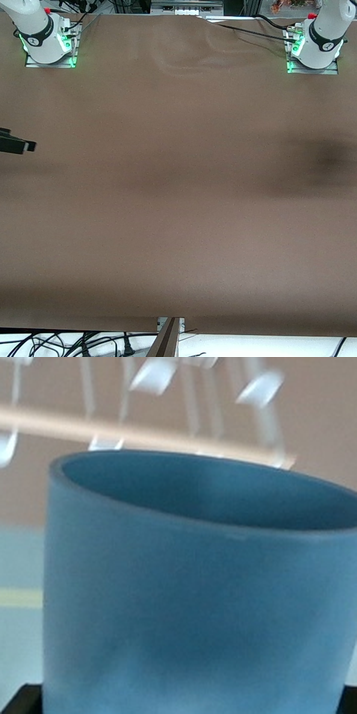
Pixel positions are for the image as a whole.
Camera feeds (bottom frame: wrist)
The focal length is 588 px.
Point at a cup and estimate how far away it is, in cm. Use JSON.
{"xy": [196, 643], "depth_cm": 10.5}
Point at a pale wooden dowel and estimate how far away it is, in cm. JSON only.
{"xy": [96, 424], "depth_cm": 35.4}
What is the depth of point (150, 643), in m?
0.106
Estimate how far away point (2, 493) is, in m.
0.701
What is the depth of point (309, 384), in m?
0.614
